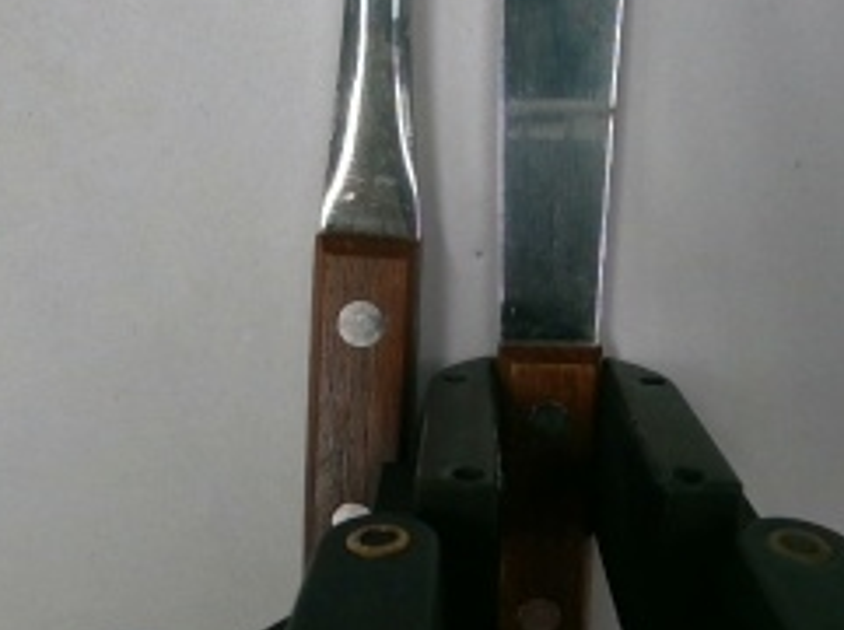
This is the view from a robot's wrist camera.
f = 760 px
**Could you tell me how long the brown wooden handle located at (362, 323) is in the real world?**
3.3 centimeters.

**Estimate depth: the brown wooden handle located at (362, 323).**
9.4 centimeters.

